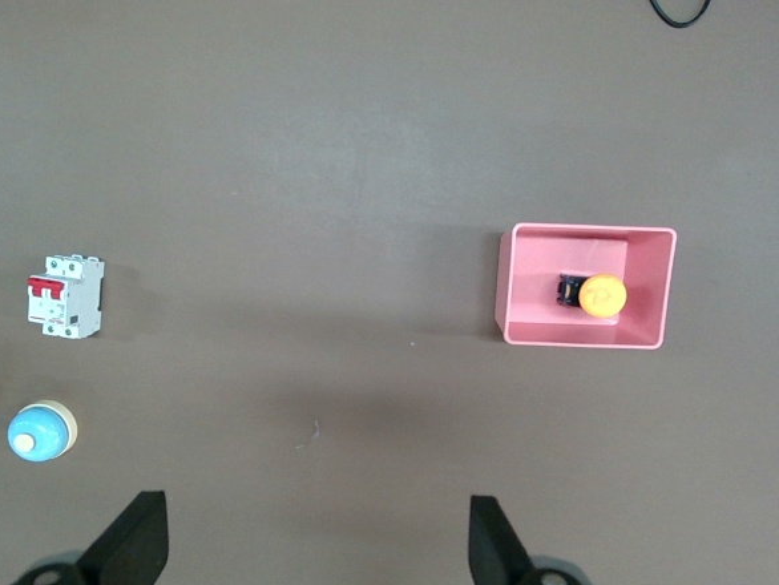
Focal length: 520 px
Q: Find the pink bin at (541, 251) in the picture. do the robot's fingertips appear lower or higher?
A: lower
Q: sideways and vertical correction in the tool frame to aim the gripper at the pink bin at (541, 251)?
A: 7.9 inches to the right, 3.5 inches up
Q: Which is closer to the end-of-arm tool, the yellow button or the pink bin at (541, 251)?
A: the yellow button
